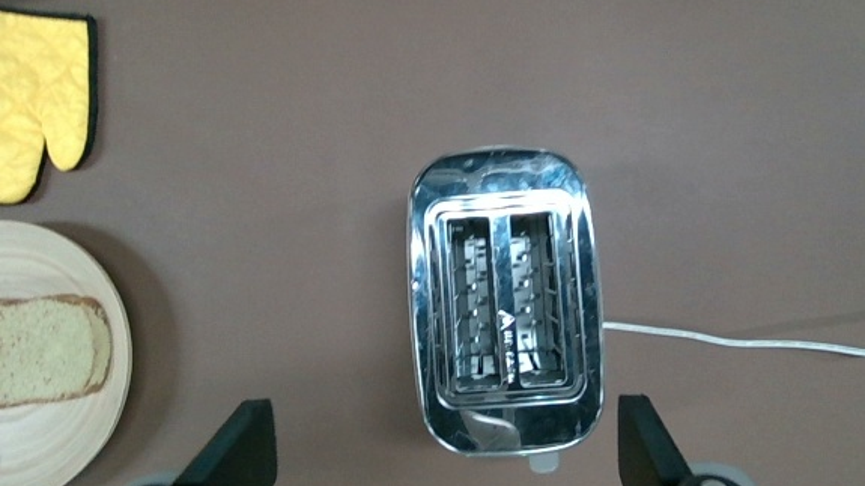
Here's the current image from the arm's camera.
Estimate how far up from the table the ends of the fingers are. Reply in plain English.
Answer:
The fingertips are 48.7 cm off the table.
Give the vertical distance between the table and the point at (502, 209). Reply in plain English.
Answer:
Relative to the table, the height of the point at (502, 209) is 18.5 cm.
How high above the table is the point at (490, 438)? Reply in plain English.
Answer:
The point at (490, 438) is 18.5 cm above the table.
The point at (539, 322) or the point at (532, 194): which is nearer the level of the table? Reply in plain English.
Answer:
Of the point at (539, 322) and the point at (532, 194), the point at (539, 322) is lower.
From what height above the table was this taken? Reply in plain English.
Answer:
The camera is 65.5 cm above the table.
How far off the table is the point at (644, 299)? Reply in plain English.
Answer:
The point at (644, 299) is 0.0 cm above the table.
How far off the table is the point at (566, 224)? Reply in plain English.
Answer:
The point at (566, 224) is 17.9 cm above the table.
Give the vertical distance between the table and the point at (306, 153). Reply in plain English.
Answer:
Relative to the table, the height of the point at (306, 153) is 0.0 cm.
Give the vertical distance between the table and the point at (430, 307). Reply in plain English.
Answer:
Measured up from the table, the point at (430, 307) is at 18.4 cm.
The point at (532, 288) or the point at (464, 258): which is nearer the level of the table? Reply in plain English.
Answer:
Of the point at (532, 288) and the point at (464, 258), the point at (464, 258) is lower.
